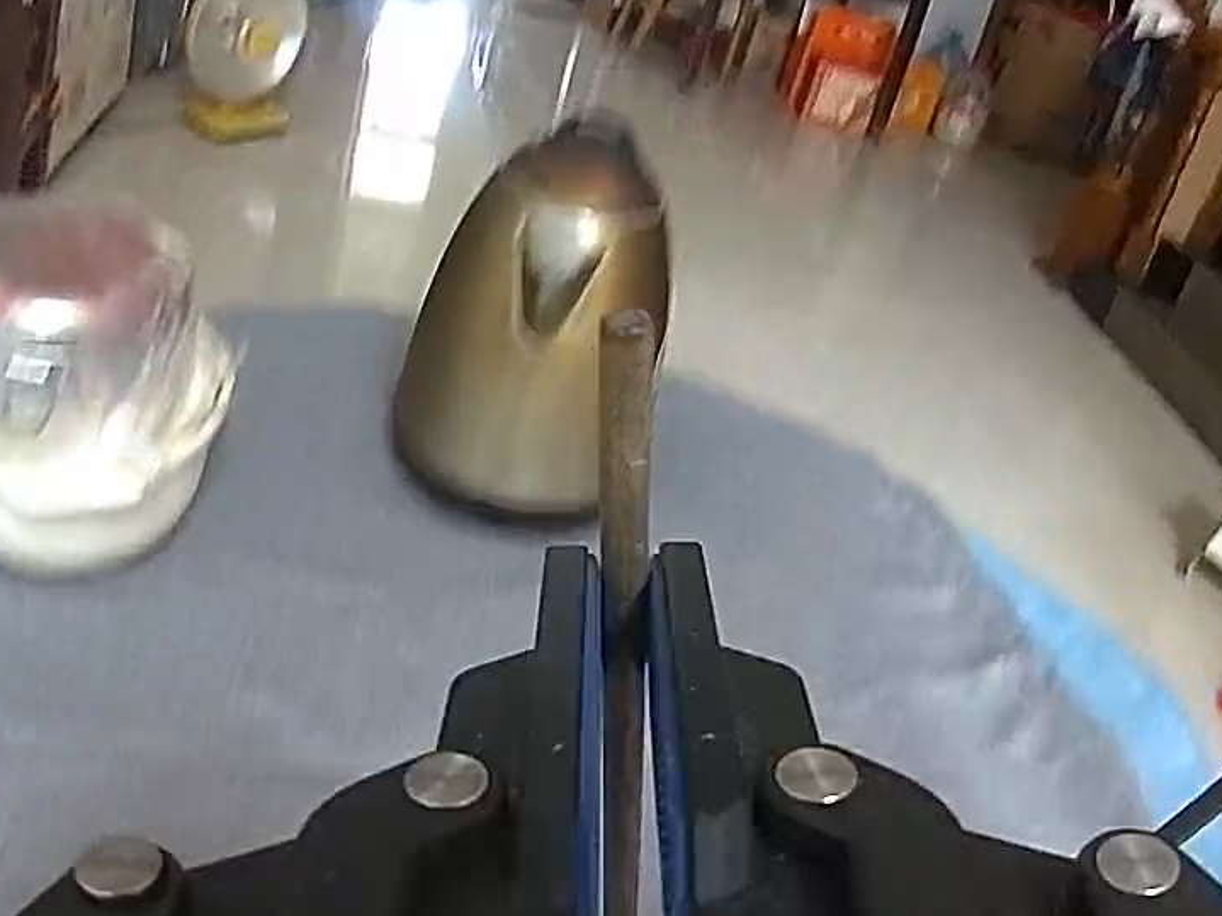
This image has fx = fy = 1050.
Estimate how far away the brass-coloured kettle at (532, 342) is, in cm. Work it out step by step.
True size ~ 22.8 cm
Endpoints: (469, 507), (618, 122)
Size in pixels = sqrt((618 - 469)**2 + (507 - 122)**2) = 413 px
Depth = focal length * true size / size in pixels = 1050 * 22.8 / 413 = 58.0 cm
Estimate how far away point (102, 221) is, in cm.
47.1
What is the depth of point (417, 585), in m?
0.531
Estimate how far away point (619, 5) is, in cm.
438.3
